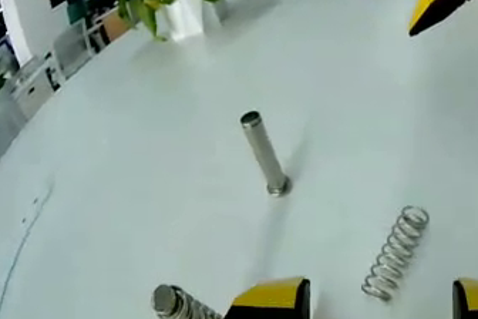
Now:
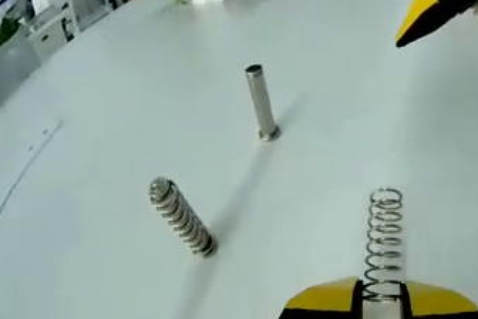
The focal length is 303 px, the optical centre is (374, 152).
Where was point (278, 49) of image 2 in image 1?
[271, 78]
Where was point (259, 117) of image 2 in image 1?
[265, 170]
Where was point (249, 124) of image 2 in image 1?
[255, 180]
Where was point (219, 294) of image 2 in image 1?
out of view
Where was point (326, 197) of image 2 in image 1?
[360, 255]
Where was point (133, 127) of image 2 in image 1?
[124, 189]
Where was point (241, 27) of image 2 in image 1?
[227, 59]
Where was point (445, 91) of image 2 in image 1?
[466, 105]
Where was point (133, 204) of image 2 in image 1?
[138, 283]
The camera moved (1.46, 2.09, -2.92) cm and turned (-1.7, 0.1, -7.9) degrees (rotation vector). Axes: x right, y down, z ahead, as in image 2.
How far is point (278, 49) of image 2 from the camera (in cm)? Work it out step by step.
In image 1: (271, 78)
Lens distortion: too large to triangulate
Estimated depth: about 32.7 cm
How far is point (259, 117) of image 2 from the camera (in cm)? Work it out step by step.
In image 1: (265, 170)
Lens distortion: too large to triangulate
Estimated depth: about 20.6 cm
